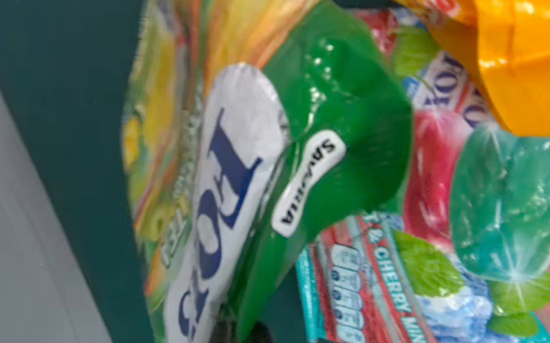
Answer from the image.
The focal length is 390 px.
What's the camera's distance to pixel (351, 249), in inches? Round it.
6 inches.
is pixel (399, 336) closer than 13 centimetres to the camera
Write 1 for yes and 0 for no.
0
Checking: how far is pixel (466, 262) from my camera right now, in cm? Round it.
14 centimetres.
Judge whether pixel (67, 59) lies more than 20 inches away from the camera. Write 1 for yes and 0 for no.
0
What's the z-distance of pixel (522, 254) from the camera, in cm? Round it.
13 centimetres.
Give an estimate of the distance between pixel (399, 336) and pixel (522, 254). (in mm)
53 millimetres.
